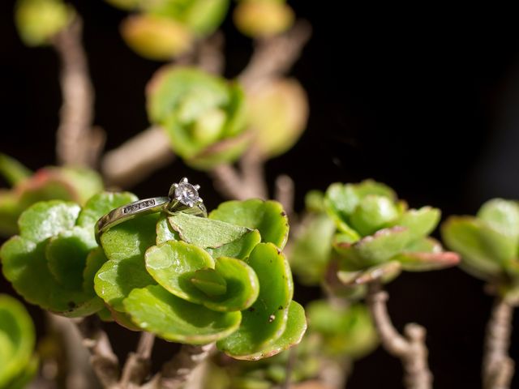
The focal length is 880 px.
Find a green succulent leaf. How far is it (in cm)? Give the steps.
Pixel: (178, 317)
Endpoints: (124, 302), (233, 331)
Size in pixels = √((233 − 124)² + (331 − 302)²) = 113 px
Physical size ≈ 1.8 cm
Depth = focal length × physical size / size in pixels = 880 × 1.8 / 113 = 14.0 cm
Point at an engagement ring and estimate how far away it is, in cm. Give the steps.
Pixel: (156, 204)
Endpoints: (96, 223), (199, 195)
Size in pixels = √((199 − 96)² + (223 − 195)²) = 107 px
Physical size ≈ 1.8 cm
Depth = focal length × physical size / size in pixels = 880 × 1.8 / 107 = 14.8 cm
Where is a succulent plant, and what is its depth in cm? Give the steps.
Pixel: (205, 279)
Endpoints: (105, 262), (291, 293)
Size in pixels = √((291 − 105)² + (293 − 262)²) = 189 px
Physical size ≈ 3.2 cm
Depth = focal length × physical size / size in pixels = 880 × 3.2 / 189 = 14.9 cm
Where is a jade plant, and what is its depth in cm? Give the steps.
Pixel: (199, 115)
Endpoints: (156, 73), (239, 156)
Size in pixels = √((239 − 156)² + (156 − 73)²) = 117 px
Physical size ≈ 3.1 cm
Depth = focal length × physical size / size in pixels = 880 × 3.1 / 117 = 23.3 cm
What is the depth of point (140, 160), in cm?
30.7
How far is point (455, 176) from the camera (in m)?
0.348
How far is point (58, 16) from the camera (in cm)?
32.9
